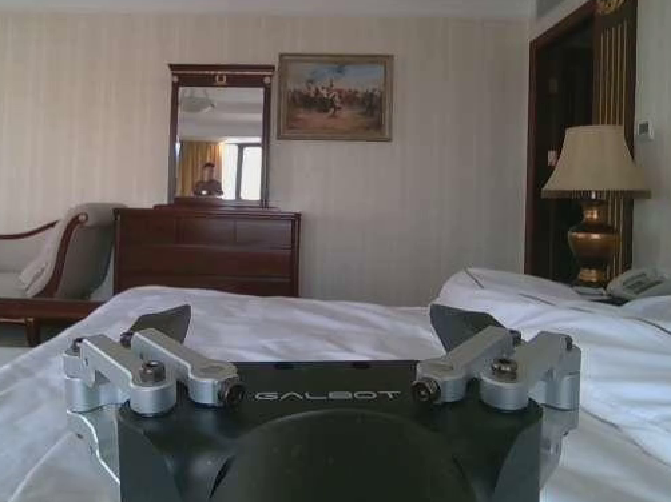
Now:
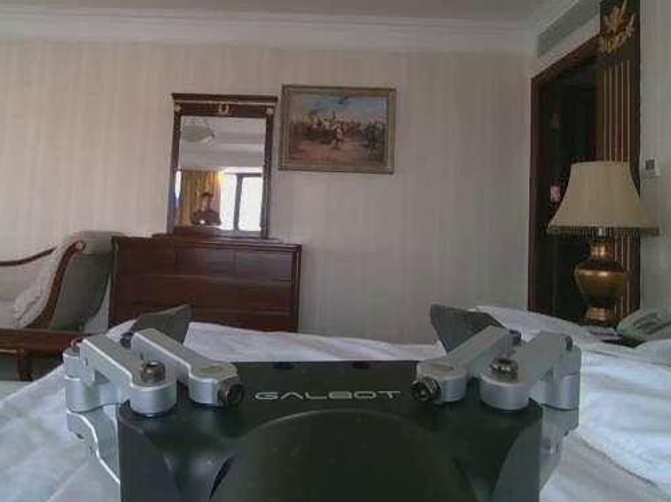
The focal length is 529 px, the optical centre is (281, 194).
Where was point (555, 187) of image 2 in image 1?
[552, 151]
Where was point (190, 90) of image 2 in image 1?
[187, 60]
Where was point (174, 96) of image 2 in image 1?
[171, 67]
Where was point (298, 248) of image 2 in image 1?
[297, 217]
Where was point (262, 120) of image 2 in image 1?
[260, 90]
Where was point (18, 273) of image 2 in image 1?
[23, 245]
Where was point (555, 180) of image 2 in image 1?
[552, 145]
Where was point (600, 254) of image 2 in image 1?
[593, 216]
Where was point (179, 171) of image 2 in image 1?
[179, 142]
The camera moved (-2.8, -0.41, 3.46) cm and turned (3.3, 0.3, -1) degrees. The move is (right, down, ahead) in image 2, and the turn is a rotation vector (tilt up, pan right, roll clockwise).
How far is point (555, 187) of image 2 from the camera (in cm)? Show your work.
In image 1: (552, 151)
Lens distortion: small
Without the rotation = (552, 151) rotated by (-3.3, -0.3, 1) degrees = (548, 186)
Shift in x = 548 - 555 = -7 px, too small to triangulate
Depth: about 337.5 cm
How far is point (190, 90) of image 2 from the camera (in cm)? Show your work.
In image 1: (187, 60)
Lens distortion: small
Without the rotation = (187, 60) rotated by (-3.3, -0.3, 1) degrees = (187, 90)
Shift in x = 187 - 190 = -3 px, too small to triangulate
Depth: about 372.9 cm
